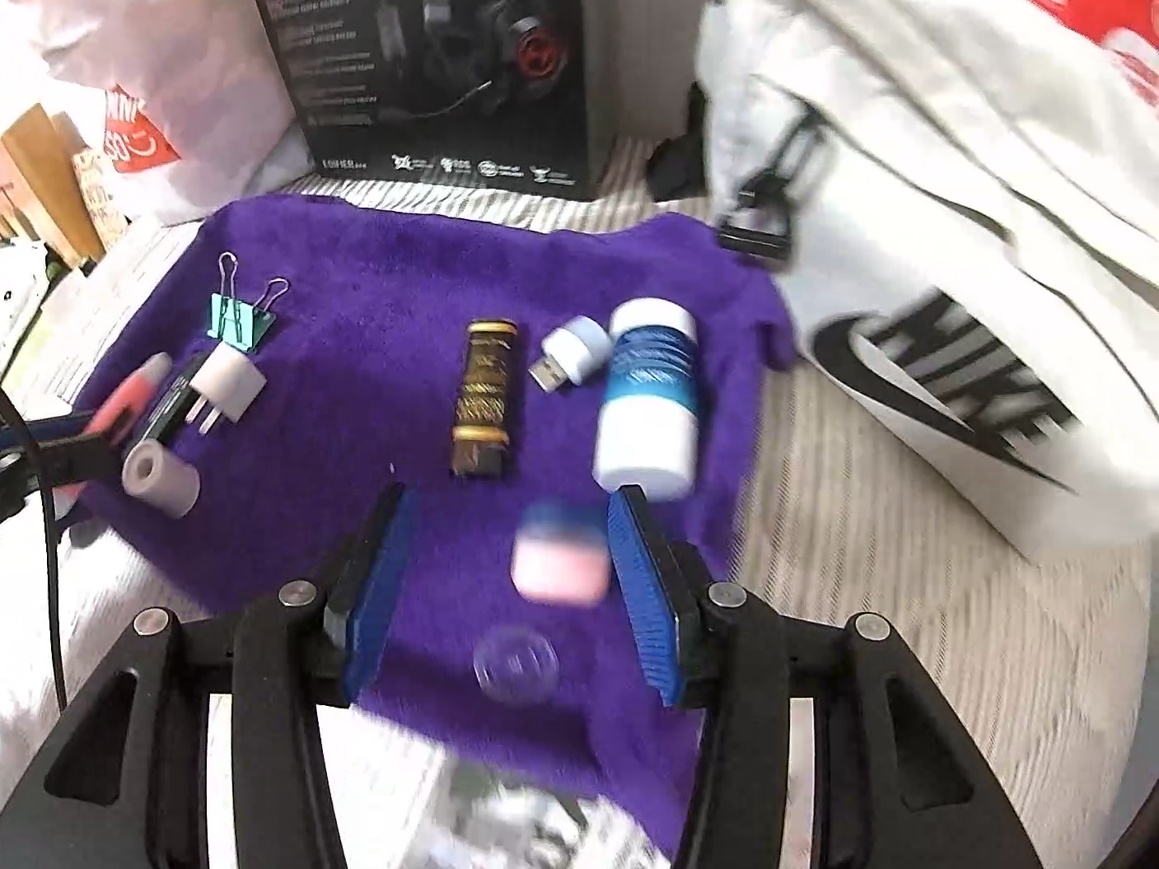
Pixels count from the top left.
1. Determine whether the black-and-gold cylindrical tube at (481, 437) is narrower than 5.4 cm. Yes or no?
yes
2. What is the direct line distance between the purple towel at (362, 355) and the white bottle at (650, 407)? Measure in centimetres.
Somewhere around 14.5 cm.
